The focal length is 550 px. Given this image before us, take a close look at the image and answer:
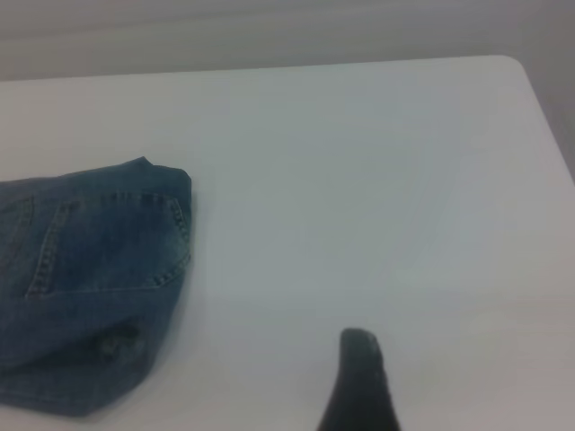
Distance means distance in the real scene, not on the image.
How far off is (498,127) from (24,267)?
51.5cm

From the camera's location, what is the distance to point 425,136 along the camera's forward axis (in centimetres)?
62.7

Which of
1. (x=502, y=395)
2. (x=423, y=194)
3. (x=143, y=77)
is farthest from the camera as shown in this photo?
(x=143, y=77)

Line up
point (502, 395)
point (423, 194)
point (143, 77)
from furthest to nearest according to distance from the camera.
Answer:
point (143, 77), point (423, 194), point (502, 395)

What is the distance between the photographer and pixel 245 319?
49.1cm

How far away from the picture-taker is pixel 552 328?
1.502 ft

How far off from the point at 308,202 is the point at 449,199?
0.472 ft

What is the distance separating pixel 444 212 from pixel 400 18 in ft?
1.018

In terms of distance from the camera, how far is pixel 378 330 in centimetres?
47.0

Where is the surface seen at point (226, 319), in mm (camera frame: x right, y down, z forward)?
(-50, 89, 492)

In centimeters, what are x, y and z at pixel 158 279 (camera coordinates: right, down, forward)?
(-11.0, 5.2, 48.5)

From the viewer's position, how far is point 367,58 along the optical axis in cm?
77.1

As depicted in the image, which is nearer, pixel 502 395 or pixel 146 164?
pixel 502 395

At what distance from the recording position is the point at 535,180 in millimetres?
567

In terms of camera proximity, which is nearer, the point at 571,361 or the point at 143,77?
the point at 571,361

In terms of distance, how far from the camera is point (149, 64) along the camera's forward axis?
80.2 centimetres

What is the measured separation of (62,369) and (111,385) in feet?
0.148

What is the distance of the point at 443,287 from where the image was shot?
49.2 cm

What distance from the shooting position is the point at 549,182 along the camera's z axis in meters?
0.564

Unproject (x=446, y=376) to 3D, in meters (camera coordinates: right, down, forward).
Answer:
(0.130, 0.125, 0.439)

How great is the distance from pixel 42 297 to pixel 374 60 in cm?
53.9

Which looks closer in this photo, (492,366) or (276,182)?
(492,366)

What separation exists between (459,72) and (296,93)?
8.24 inches
